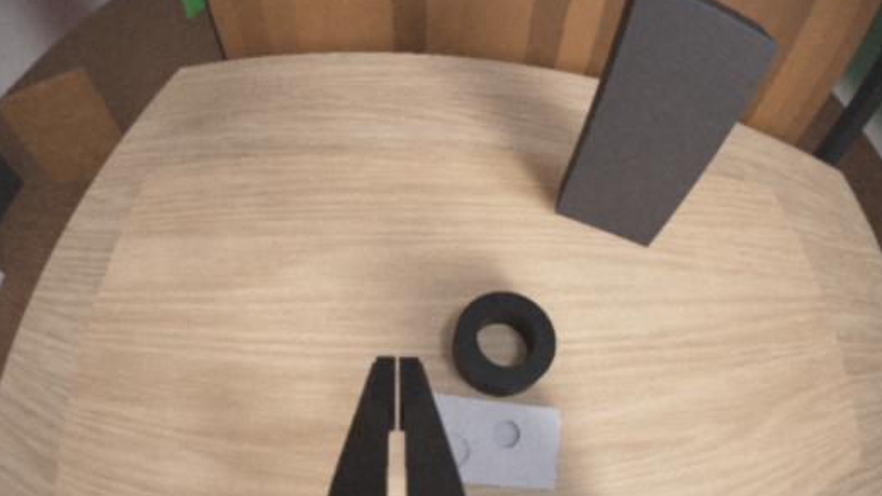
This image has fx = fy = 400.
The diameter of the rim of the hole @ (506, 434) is 1.5 centimeters.
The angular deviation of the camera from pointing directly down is 35 degrees.
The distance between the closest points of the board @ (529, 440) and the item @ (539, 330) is 0.4 centimeters.
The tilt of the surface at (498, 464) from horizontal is 0 degrees.
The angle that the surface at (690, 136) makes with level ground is 90 degrees.
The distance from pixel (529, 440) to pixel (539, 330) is 5.9 centimeters.
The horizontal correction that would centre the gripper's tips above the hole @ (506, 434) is 5.5 centimeters.
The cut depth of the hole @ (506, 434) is 0.4 centimeters.
